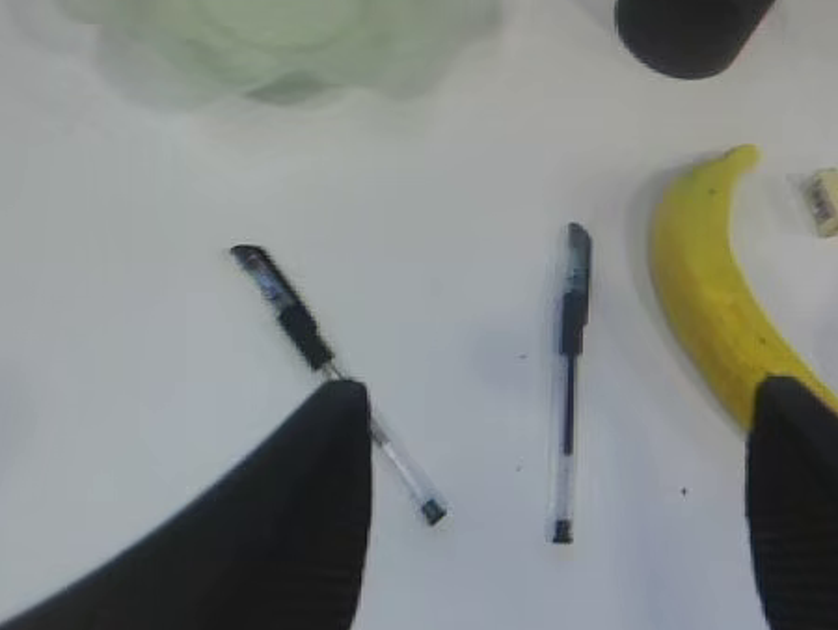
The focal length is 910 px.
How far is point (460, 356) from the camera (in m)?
0.422
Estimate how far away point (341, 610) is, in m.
0.105
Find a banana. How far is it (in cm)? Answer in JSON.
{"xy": [723, 327], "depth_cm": 42.0}
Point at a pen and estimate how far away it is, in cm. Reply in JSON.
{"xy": [574, 308], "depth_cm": 43.9}
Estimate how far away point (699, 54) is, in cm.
51.5
